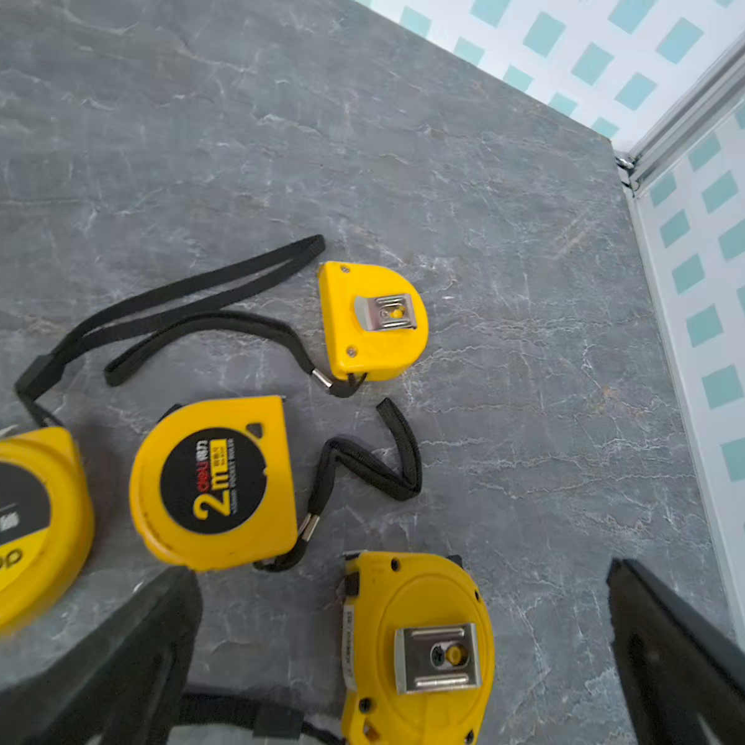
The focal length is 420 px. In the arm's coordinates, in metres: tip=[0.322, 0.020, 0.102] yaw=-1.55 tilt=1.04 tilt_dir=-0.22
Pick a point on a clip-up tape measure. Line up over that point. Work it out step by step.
Clip-up tape measure: pixel (419, 650)
Where the gripper would land: (315, 611)
Gap right in the image ≈ 0.034 m
Gap up in the image ≈ -0.012 m
Image right, in the arm's axes = (cos(yaw), sin(yaw)) = (cos(-1.55), sin(-1.55)) = (0.021, -1.000)
Image up, in the arm's axes = (-sin(yaw), cos(yaw)) = (1.000, 0.021)
Move = gap right * image right + gap up * image up = 0.034 * (0.021, -1.000) + (-0.012) * (1.000, 0.021) = (-0.011, -0.034) m
New position = tip + move = (0.322, 0.020) + (-0.011, -0.034) = (0.311, -0.014) m
Distance to move = sqrt((-0.011)^2 + (-0.034)^2) = 0.036 m
Lined up already (within 0.02 m)? 0.036 >= 0.02, so no
